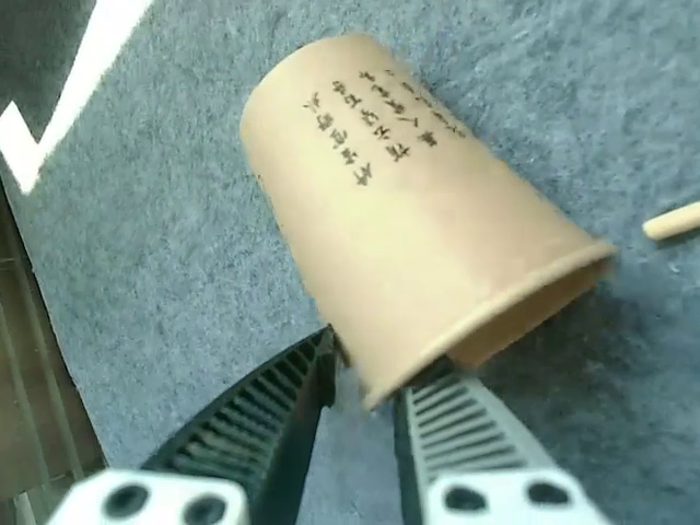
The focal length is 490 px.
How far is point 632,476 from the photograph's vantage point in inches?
5.49

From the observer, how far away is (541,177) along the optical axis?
139 mm

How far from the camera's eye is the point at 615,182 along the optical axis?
0.128m

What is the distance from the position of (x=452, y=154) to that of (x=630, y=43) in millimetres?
57

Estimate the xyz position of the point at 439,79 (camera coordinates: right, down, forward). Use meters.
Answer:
(0.027, -0.055, 0.150)

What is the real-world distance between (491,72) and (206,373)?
7.65 inches

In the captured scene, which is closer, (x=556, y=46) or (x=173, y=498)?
(x=173, y=498)

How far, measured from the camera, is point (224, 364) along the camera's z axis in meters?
0.243

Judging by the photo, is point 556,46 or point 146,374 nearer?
point 556,46

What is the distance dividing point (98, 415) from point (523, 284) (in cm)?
33.8

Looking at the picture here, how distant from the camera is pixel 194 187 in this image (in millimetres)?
230

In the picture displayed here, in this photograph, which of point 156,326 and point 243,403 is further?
point 156,326

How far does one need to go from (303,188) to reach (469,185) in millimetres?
40

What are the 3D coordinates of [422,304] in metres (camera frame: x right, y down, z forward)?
(0.014, 0.008, 0.093)

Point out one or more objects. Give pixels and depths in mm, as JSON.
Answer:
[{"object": "paper cup", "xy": [415, 231], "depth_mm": 98}]

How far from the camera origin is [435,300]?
92 mm

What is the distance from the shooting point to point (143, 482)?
7.6 cm

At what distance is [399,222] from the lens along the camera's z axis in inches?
3.94
